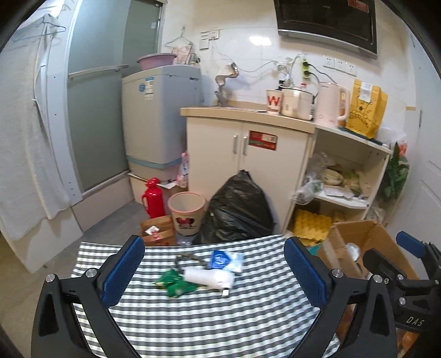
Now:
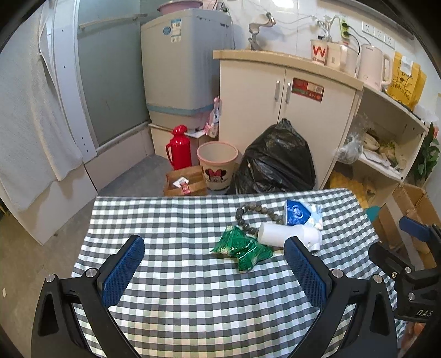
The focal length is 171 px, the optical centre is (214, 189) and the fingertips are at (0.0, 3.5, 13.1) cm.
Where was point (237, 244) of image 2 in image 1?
[167, 280]
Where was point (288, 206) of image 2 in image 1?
[213, 255]
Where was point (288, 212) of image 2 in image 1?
[213, 259]
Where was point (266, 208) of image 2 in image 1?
[197, 256]
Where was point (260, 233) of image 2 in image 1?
[184, 274]
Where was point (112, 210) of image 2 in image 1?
[93, 252]
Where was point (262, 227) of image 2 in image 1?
[185, 270]
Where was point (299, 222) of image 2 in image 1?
[218, 266]
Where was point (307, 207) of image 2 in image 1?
[228, 255]
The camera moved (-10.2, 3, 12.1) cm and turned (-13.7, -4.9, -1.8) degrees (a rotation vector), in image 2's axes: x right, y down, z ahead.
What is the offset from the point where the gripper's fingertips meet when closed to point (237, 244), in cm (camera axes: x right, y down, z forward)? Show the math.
In image 1: (167, 280)
Lens distortion: too large to triangulate
Depth by eye ≈ 21.8 cm
Right of the camera ≈ 3.2 cm
Down from the camera ≈ 7.5 cm
From the fingertips = (right, down, depth) - fingertips = (3.2, 7.5, 21.8) - (0.0, 3.5, 13.1) = (3.2, 4.0, 8.7) cm
Would the fingertips close on that exact spot? no
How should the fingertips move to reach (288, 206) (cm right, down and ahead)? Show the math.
In image 1: (213, 255)
Lens distortion: too large to triangulate
Depth by eye ≈ 27.4 cm
Right of the camera ≈ 12.8 cm
Down from the camera ≈ 3.1 cm
From the fingertips = (right, down, depth) - fingertips = (12.8, 3.1, 27.4) - (0.0, 3.5, 13.1) = (12.8, -0.4, 14.3) cm
Would the fingertips close on that exact spot? no
